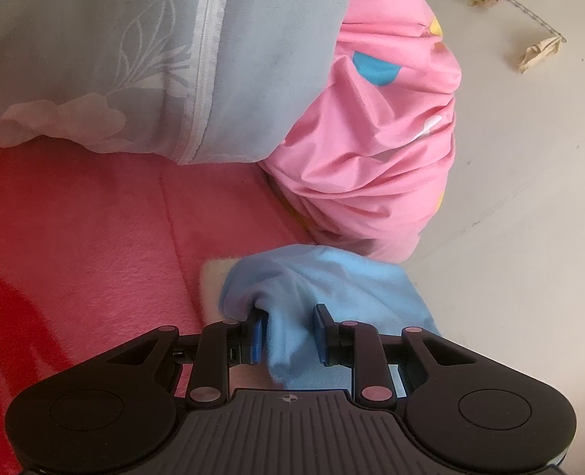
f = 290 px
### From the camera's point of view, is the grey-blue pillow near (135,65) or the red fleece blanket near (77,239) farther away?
The farther one is the red fleece blanket.

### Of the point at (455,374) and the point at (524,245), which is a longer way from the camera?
Farther: the point at (524,245)

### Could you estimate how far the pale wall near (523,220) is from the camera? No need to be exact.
It's 729 mm away.

